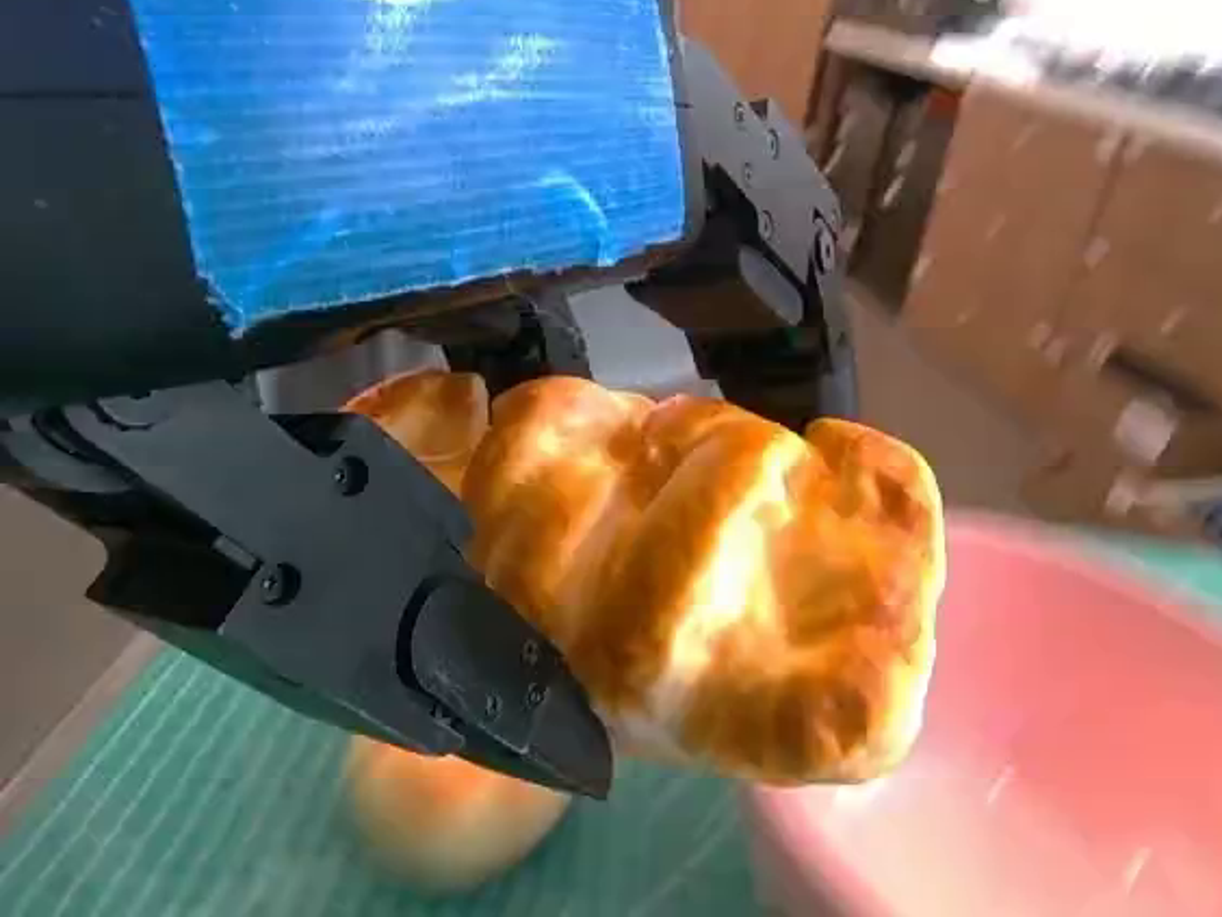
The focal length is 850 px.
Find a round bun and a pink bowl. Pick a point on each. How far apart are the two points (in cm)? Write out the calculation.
Round bun: at (449, 824), depth ≈ 25.2 cm
Pink bowl: at (1114, 759), depth ≈ 31.5 cm
Difference across the image ≈ 23.1 cm
Depth difference = 31.5 - 25.2 = 6.3 cm
Total distance = sqrt(difference across the image^2 + depth difference^2) = sqrt(23.1^2 + 6.3^2) = 23.9 cm
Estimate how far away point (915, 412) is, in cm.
228.3
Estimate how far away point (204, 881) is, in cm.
24.9
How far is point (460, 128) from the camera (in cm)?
6.9
